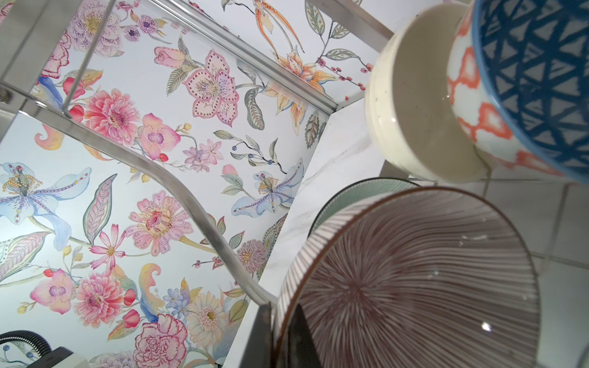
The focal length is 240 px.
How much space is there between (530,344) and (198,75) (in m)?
0.677

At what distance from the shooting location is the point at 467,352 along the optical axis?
0.119 meters

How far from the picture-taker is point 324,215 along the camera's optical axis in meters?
0.163

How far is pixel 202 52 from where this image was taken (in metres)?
0.590

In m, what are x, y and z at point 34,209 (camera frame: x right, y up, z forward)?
(-0.588, -0.055, 0.489)

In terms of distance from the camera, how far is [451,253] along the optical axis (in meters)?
0.118

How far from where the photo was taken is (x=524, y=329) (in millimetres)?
108

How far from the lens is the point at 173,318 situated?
59.8 cm

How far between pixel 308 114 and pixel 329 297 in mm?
623

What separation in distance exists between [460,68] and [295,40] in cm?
47.7

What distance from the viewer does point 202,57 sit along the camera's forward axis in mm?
591

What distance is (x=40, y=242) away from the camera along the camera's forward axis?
19.50 inches

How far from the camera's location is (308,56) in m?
0.547

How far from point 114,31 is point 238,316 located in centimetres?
74.5

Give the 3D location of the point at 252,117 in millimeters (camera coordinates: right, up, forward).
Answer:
(-119, 172, 641)

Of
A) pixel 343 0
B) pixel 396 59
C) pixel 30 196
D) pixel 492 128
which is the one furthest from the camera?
pixel 30 196

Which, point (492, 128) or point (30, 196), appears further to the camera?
point (30, 196)

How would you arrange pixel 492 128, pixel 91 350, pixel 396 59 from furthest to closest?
pixel 91 350
pixel 396 59
pixel 492 128

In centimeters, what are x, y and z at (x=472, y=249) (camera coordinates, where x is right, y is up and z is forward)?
(7.9, -2.7, 11.2)

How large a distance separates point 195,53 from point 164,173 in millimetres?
535

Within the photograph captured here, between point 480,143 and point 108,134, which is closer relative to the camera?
point 480,143

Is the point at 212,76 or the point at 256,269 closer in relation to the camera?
the point at 212,76

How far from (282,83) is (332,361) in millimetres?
628
